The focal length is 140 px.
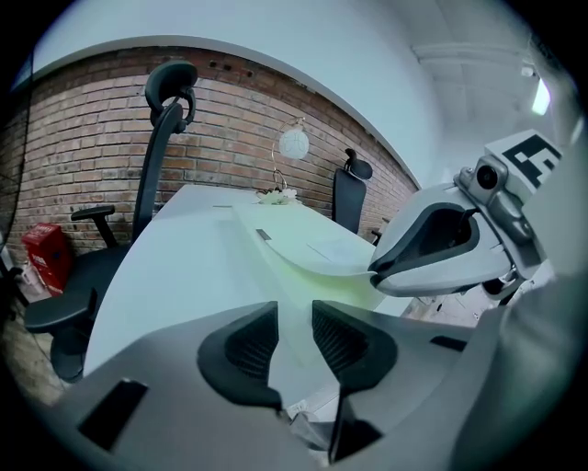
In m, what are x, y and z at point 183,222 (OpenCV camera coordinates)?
(-0.256, -0.029, 0.266)

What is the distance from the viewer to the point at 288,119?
0.650 meters

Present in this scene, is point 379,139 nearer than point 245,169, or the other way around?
point 245,169

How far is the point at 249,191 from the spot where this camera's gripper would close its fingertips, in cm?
70.9

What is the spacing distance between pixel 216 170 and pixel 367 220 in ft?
5.146

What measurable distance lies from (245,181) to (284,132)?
360 mm

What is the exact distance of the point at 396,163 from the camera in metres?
1.311

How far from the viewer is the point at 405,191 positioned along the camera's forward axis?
5.783 ft

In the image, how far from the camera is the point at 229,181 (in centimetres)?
67.9

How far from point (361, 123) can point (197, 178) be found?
1136 mm

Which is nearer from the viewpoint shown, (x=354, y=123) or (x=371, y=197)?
(x=354, y=123)

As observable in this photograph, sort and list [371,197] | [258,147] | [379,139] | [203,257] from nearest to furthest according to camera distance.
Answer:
[203,257]
[258,147]
[379,139]
[371,197]

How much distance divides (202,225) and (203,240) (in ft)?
0.211

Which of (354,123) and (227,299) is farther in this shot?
(354,123)

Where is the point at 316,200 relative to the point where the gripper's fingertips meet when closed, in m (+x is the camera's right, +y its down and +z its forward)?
(0.155, -0.320, 0.923)

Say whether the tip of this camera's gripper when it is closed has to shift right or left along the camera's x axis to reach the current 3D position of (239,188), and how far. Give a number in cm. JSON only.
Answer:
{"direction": "left", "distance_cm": 32.0}

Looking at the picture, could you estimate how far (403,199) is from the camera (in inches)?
72.84

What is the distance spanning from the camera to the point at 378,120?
0.766 meters

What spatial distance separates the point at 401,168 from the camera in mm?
1407

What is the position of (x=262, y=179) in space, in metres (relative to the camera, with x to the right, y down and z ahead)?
(-0.192, -0.322, 0.765)

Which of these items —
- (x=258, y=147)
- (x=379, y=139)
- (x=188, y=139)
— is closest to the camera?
(x=188, y=139)

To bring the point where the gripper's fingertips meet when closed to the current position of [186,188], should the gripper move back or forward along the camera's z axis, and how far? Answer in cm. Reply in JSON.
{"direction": "forward", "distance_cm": 38.9}

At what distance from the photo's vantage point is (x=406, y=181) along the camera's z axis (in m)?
1.639

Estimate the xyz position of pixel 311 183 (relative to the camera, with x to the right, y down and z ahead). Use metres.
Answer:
(0.118, -0.364, 0.941)

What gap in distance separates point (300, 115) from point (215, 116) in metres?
0.470

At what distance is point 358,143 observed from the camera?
37.38 inches

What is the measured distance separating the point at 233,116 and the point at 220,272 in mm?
749
